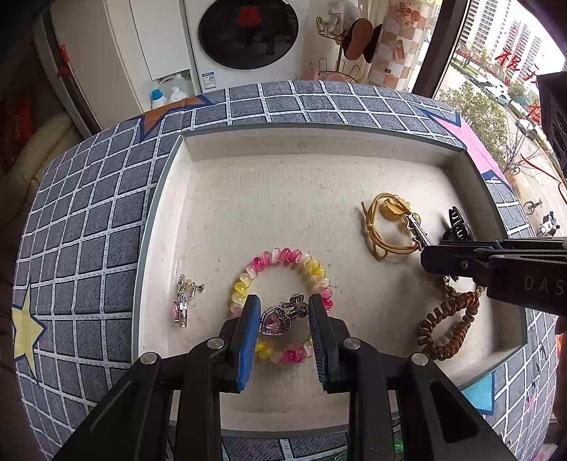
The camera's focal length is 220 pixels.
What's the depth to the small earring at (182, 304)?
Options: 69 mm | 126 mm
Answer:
126 mm
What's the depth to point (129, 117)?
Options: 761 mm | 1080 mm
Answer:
761 mm
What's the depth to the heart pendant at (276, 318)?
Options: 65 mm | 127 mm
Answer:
127 mm
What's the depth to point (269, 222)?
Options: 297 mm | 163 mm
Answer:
163 mm
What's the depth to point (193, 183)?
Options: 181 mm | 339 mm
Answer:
181 mm
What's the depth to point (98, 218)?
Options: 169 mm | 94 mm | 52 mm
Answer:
169 mm
